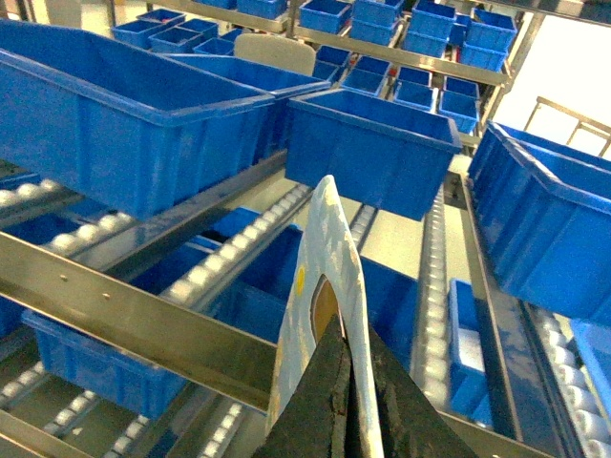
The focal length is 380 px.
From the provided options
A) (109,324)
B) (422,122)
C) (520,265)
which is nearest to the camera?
(109,324)

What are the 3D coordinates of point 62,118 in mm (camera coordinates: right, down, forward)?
(-342, -162, 517)

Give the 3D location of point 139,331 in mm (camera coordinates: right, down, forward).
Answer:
(-181, 100, 397)

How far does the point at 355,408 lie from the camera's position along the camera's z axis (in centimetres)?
7.0

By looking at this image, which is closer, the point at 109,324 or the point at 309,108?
the point at 109,324

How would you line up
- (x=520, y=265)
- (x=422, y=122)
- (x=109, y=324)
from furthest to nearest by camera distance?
(x=422, y=122), (x=520, y=265), (x=109, y=324)

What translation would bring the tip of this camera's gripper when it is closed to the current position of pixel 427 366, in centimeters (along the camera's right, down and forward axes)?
(12.1, 12.5, 33.0)

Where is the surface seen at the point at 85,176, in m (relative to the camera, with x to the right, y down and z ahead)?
(-0.330, -0.088, 0.551)

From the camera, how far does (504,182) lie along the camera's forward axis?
69.8 cm

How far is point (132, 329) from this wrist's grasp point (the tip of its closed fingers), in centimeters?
36.5

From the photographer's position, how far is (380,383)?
0.236 feet

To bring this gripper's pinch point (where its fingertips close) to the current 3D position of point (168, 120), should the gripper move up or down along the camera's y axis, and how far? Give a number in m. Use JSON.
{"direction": "up", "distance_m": 0.164}

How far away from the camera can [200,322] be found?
1.236ft

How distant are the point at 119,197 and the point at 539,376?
59.5 cm

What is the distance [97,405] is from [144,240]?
0.626 metres

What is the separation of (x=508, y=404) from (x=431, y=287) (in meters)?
0.197

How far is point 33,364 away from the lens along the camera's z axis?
942 mm

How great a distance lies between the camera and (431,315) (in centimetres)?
51.3

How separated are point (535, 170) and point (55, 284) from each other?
25.09 inches

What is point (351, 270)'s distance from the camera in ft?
0.301

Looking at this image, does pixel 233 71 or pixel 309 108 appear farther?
pixel 233 71

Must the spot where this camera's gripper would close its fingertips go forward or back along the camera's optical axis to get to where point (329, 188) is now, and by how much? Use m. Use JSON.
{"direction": "forward", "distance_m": 0.026}

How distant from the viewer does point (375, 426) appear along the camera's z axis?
6.4 centimetres

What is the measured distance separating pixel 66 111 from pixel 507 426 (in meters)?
0.657

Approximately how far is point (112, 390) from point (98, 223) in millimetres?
479

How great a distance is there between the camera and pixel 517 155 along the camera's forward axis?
639 millimetres

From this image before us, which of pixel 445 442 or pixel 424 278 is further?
pixel 424 278
